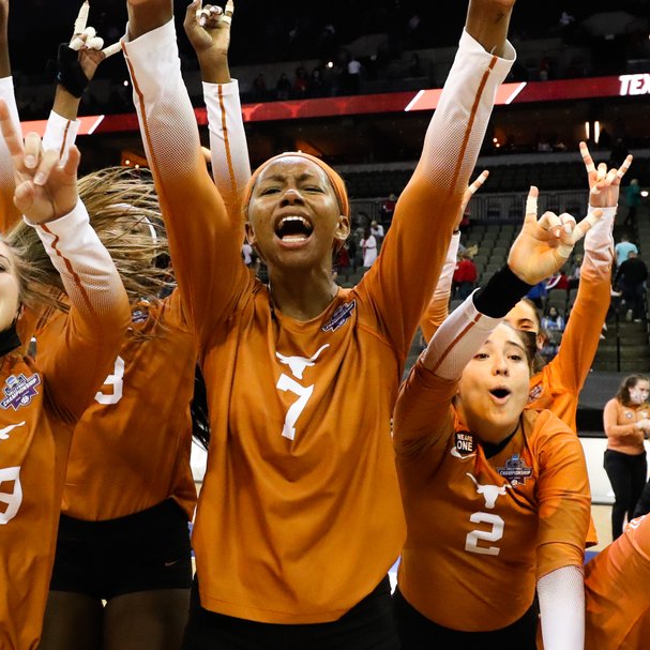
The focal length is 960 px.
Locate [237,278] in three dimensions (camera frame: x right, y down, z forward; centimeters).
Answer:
(-20, -10, 214)

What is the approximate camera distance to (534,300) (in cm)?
1379

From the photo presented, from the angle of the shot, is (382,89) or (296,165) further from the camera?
(382,89)

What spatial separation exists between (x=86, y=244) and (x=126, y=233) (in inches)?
34.0

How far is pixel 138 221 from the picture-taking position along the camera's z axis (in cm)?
278

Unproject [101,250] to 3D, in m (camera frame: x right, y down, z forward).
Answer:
(-0.45, -0.15, 1.92)

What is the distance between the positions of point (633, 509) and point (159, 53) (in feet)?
21.7

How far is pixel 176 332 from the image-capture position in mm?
2525

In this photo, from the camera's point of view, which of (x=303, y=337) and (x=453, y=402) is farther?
(x=453, y=402)

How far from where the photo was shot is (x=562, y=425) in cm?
273

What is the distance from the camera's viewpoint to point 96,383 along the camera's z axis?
2.02 metres

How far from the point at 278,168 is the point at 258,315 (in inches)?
13.4

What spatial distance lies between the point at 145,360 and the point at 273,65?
22.2m

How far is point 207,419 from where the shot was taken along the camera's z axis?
2623 mm

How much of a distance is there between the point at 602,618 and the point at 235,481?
36.0 inches

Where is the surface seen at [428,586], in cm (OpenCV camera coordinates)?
(28, 70, 263)

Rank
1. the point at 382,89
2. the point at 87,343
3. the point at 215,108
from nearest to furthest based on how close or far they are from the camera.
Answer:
the point at 87,343, the point at 215,108, the point at 382,89

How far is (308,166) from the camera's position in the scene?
86.6 inches

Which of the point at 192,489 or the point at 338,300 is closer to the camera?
the point at 338,300

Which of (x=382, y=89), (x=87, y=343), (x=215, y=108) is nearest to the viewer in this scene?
(x=87, y=343)

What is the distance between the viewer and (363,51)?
929 inches

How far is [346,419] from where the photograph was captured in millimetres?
2023

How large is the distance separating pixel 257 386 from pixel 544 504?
907 mm
